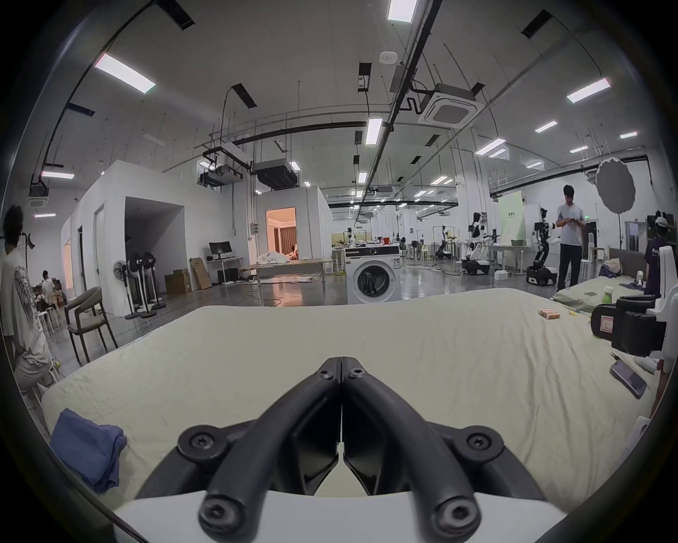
Query: Is the gap between the camera and the surface at column 404, row 110 smaller than 5.6 m? Answer yes or no.
Result: yes
Query: Is the gap between the camera and the surface at column 402, row 218 smaller than 10 m? Answer yes or no.
Result: yes
Query: Is the gap between the camera and the surface at column 304, row 192 smaller than 14 m? Answer yes or no.
Result: yes
